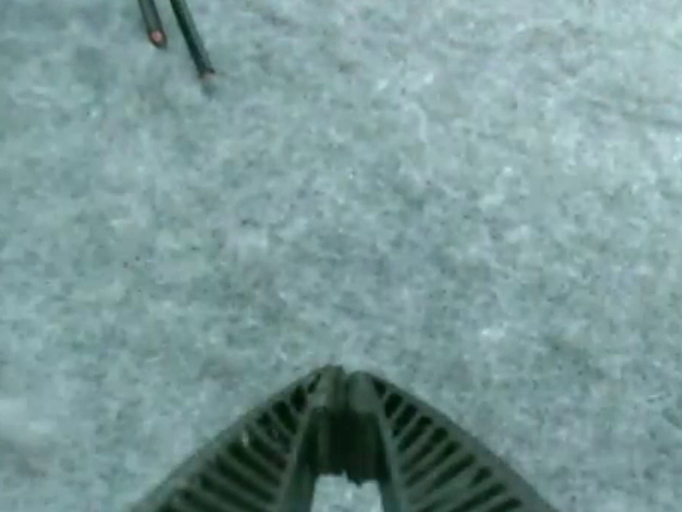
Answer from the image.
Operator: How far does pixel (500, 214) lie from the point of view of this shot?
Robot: Relative to the camera, pixel (500, 214) sits at a depth of 16.2 centimeters.
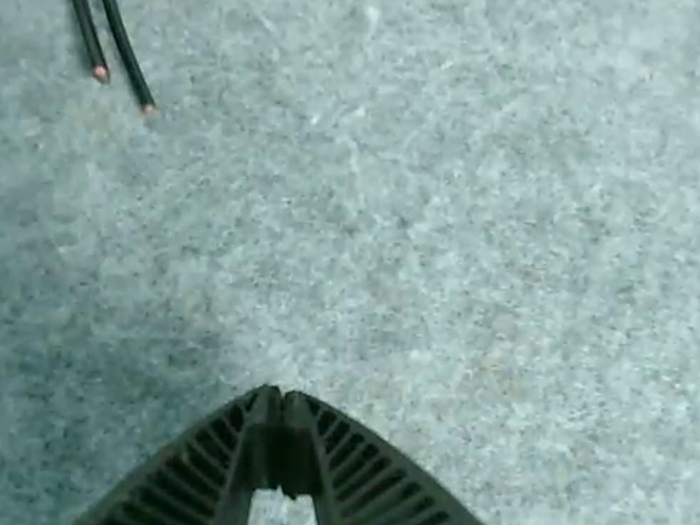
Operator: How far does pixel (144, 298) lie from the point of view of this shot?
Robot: Relative to the camera, pixel (144, 298) sits at a depth of 14.7 centimeters.
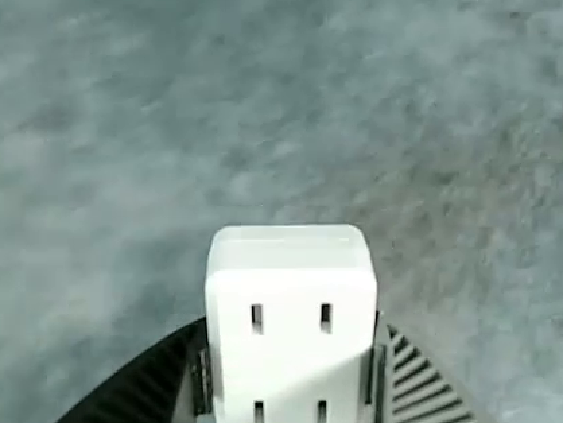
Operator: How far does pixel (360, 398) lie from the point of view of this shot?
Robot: Relative to the camera, pixel (360, 398) sits at a depth of 11.8 centimeters.
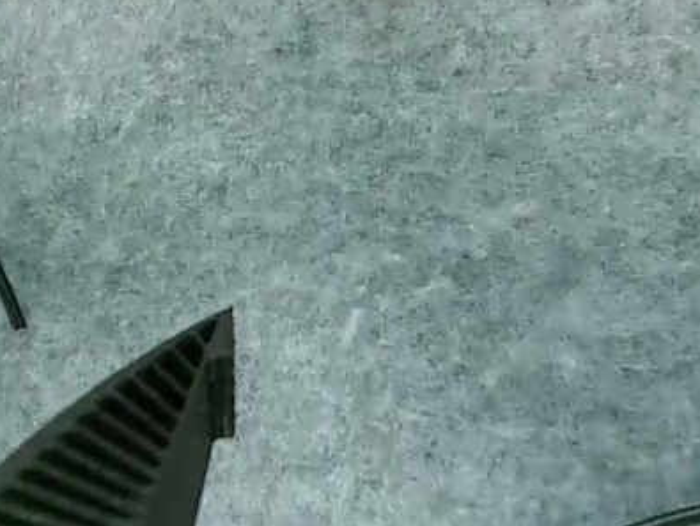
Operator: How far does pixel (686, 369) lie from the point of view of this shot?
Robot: Relative to the camera, pixel (686, 369) sits at a depth of 19.2 centimeters.
